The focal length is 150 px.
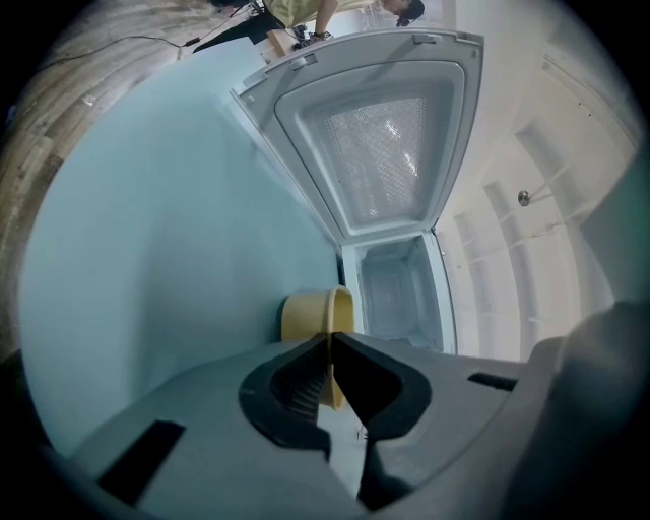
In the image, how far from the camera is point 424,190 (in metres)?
0.219

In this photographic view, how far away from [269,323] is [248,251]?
0.070 m

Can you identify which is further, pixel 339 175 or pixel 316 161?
pixel 339 175

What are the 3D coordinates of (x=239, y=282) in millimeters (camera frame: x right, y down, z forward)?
(-69, 19, 111)

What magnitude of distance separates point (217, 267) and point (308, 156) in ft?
0.510

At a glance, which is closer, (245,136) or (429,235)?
(245,136)

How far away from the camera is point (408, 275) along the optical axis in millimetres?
533

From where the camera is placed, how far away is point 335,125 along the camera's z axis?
0.445 ft

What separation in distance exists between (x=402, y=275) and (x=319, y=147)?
0.523m

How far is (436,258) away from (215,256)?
1.299 ft

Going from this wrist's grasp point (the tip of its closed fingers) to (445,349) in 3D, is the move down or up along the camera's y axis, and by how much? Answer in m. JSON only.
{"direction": "down", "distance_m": 0.145}

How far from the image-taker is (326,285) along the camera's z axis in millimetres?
300

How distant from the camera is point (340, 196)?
24.2 cm

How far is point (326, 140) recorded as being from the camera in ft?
0.500

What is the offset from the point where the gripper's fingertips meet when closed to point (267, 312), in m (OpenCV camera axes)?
(-0.063, -0.003, 0.025)

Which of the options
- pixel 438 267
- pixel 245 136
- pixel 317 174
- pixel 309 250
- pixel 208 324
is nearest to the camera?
pixel 208 324

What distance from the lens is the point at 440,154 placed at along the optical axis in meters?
0.153

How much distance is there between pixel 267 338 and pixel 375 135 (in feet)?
0.808

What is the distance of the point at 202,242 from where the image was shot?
0.085 meters

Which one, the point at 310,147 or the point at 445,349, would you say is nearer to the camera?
the point at 310,147

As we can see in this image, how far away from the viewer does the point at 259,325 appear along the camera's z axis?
0.122m

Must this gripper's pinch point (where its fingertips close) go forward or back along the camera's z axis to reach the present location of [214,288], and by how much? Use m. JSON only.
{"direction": "back", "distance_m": 0.020}

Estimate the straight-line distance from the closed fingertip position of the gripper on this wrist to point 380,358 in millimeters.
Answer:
46

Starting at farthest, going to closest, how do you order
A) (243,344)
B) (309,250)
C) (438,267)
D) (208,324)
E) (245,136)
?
1. (438,267)
2. (309,250)
3. (245,136)
4. (243,344)
5. (208,324)

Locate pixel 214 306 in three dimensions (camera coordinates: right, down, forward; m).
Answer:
(-0.075, 0.032, 0.087)

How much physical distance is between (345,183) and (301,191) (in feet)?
0.223

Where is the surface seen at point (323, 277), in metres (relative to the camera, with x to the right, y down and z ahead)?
(-0.005, 0.036, 0.290)
